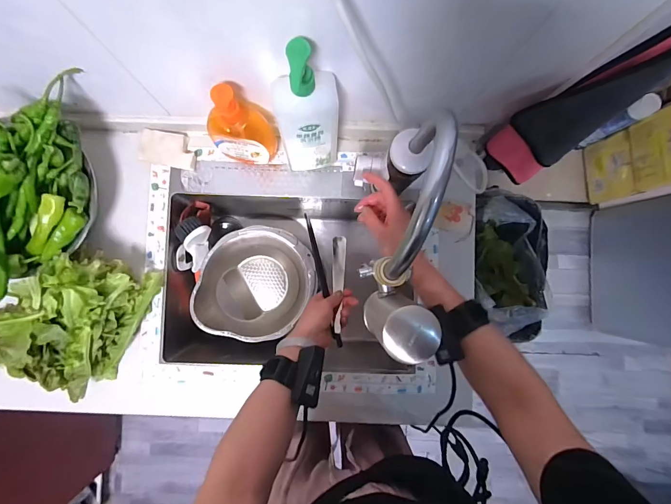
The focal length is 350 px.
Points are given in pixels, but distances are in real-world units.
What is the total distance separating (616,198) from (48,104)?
160.6 cm

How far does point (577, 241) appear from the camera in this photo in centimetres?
142.2

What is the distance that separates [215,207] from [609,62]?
0.71 meters

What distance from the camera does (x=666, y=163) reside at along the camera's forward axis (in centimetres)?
108.4

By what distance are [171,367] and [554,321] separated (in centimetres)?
144.7

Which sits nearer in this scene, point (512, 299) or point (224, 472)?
point (224, 472)

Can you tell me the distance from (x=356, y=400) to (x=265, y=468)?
0.27 metres

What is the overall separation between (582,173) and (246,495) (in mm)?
1475

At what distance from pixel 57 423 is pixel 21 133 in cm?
89.8

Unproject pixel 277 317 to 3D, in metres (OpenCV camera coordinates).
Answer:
(-0.133, 0.148, 0.799)

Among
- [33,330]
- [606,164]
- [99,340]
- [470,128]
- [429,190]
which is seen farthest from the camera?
[606,164]

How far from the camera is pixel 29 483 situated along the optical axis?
90.7 centimetres

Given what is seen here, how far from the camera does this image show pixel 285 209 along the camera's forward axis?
823mm

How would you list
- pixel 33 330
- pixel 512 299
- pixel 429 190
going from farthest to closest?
1. pixel 512 299
2. pixel 33 330
3. pixel 429 190

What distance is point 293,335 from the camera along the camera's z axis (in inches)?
20.58

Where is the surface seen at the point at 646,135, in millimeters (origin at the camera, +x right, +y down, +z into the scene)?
(969, -365, 1139)

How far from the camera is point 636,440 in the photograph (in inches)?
54.40

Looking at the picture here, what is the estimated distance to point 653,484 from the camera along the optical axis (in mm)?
1275

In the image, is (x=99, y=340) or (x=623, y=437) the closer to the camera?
(x=99, y=340)

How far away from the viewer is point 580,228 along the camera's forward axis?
4.631ft

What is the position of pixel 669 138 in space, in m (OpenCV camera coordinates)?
(0.974, -0.333, 1.067)

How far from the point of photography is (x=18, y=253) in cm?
54.9

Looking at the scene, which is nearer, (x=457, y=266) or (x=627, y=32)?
(x=627, y=32)
